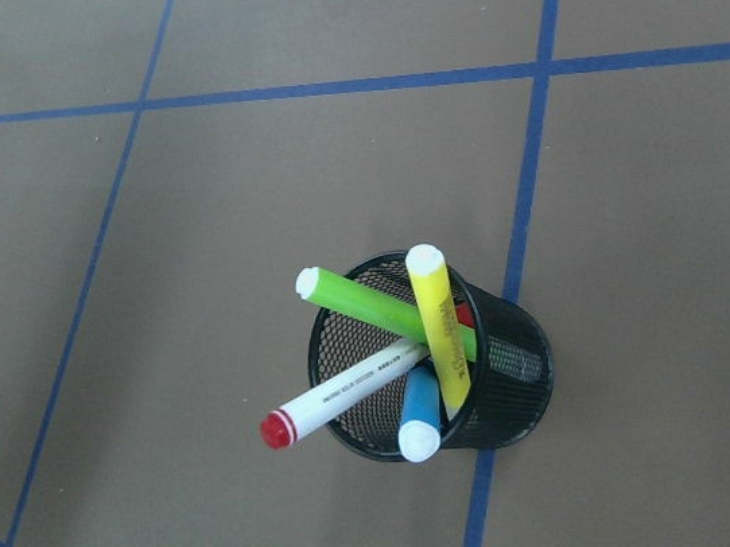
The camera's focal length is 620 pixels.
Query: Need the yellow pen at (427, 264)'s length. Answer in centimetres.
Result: 7 cm.
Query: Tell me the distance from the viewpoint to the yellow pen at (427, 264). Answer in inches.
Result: 9 in.
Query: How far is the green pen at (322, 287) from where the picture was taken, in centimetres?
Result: 25 cm.
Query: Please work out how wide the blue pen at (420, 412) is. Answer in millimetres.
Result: 14 mm.
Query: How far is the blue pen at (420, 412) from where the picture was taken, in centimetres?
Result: 23 cm.
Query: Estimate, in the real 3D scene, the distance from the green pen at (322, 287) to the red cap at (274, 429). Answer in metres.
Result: 0.06 m.
